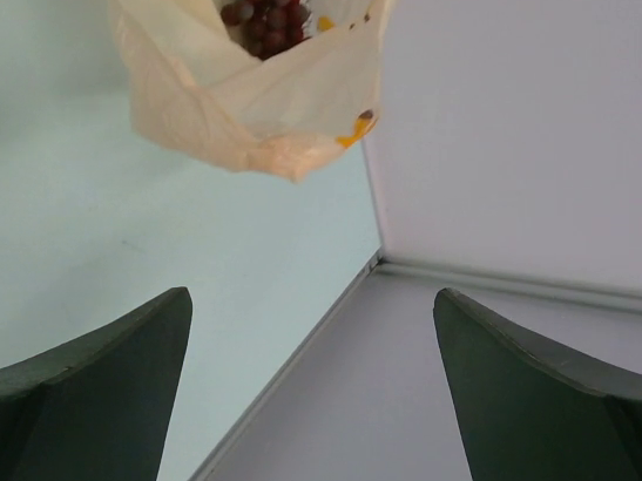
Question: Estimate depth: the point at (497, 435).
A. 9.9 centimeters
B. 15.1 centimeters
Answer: A

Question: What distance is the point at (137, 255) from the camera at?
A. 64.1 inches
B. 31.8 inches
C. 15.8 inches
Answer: C

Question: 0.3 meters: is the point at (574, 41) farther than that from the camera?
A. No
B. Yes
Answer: B

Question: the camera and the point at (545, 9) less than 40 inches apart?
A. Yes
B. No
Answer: A

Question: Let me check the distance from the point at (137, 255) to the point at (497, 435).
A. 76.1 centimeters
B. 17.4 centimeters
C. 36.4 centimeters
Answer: C

